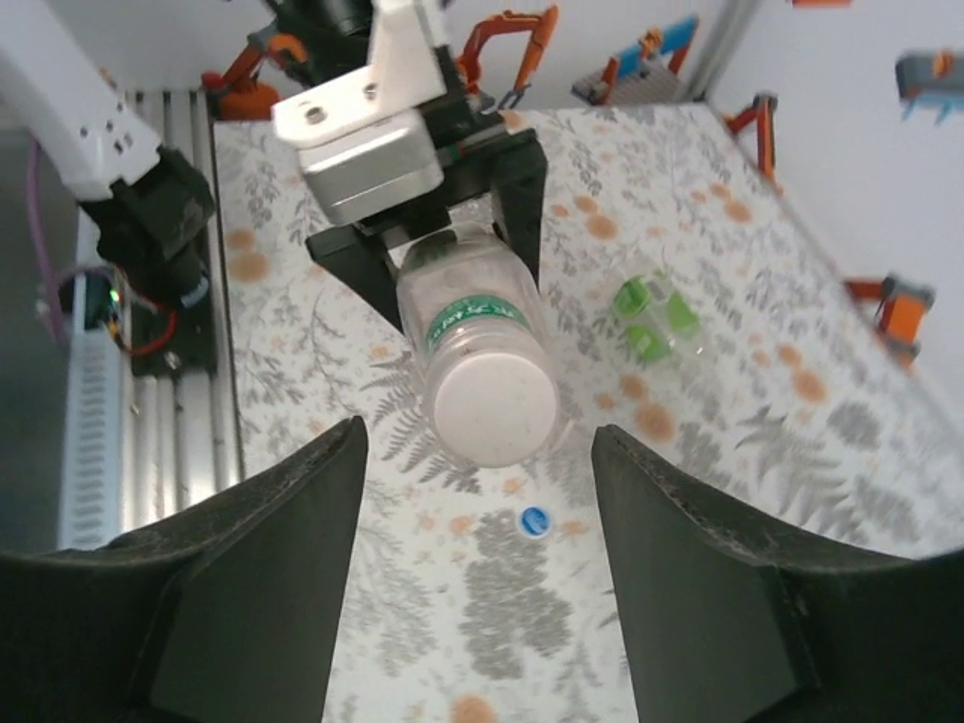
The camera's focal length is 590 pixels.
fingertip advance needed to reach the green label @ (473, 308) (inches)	2.6
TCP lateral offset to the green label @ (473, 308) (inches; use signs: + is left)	+0.1
